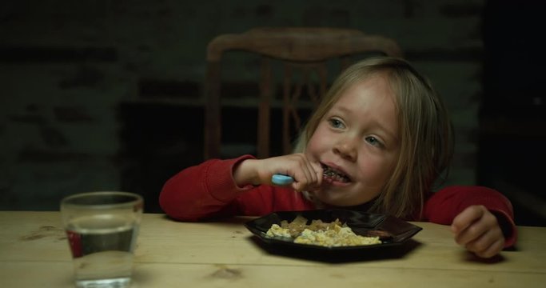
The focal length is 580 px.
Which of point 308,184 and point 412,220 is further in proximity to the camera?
point 412,220

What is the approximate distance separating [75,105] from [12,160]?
396mm

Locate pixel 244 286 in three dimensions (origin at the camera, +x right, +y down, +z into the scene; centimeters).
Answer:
(-4, 18, 72)

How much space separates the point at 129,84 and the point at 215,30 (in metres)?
0.44

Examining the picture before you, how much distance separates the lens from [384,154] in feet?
4.17

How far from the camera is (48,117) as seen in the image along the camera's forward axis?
252cm

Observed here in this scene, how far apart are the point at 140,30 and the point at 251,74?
50cm

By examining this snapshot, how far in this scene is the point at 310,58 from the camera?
1.56 m

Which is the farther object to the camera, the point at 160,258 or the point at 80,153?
the point at 80,153

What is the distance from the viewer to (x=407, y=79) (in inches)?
53.0

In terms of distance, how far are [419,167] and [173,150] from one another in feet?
4.64

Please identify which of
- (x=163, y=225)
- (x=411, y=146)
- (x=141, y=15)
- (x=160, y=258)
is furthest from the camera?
(x=141, y=15)

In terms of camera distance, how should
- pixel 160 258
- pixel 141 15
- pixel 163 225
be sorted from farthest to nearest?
1. pixel 141 15
2. pixel 163 225
3. pixel 160 258

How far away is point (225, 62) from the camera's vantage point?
2348mm

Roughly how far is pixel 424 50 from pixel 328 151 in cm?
127

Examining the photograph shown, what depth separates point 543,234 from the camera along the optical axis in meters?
1.07

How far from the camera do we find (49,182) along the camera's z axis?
2604 mm

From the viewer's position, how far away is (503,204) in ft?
3.46

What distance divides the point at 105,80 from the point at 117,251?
1.89m

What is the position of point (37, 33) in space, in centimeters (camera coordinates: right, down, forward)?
(-99, -47, 244)

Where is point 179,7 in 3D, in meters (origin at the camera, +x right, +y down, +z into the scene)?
(-0.38, -0.55, 2.36)

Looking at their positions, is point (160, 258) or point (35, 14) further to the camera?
point (35, 14)

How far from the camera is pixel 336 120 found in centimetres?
130
